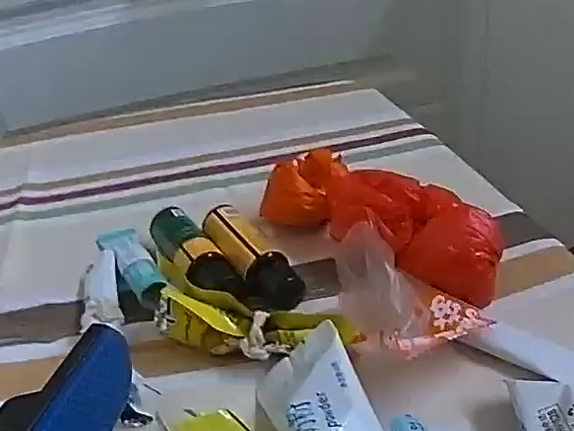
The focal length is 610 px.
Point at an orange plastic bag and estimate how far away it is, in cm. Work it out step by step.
Pixel: (455, 253)
Opposite edges: (439, 289), (479, 209)
Span in pixels = √((479 - 439)² + (289 - 209)²) = 89 px
True span ≈ 3.9 cm
Depth = focal length · true span / span in pixels = 610 · 3.9 / 89 = 26.7 cm
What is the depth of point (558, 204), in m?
0.85
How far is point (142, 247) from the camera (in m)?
0.30
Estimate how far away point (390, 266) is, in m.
0.23
